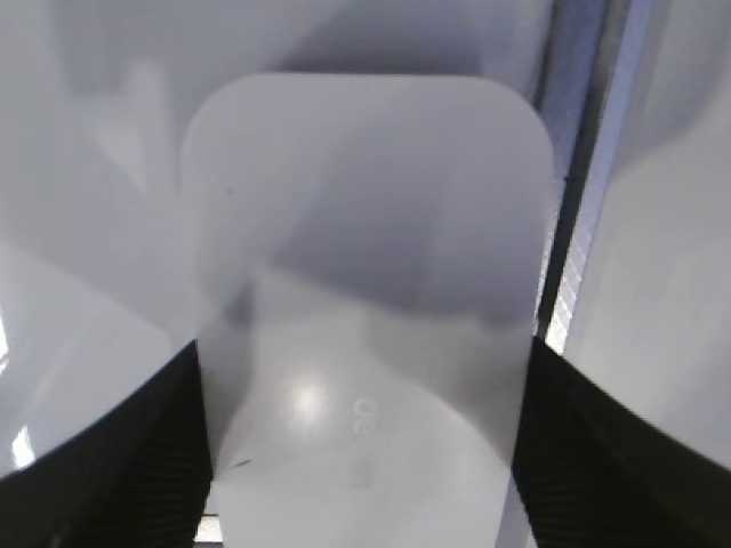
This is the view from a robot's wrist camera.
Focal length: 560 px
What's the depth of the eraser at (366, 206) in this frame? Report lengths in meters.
About 0.094m from the camera.

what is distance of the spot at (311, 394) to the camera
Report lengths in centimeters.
Depth: 10.5cm.

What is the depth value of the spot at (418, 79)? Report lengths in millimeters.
It's roughly 89mm from the lens.

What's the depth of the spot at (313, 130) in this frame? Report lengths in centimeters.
The camera is 9.0cm from the spot at (313, 130).

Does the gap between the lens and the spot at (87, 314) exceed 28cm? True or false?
False.

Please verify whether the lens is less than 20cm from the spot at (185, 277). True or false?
True.

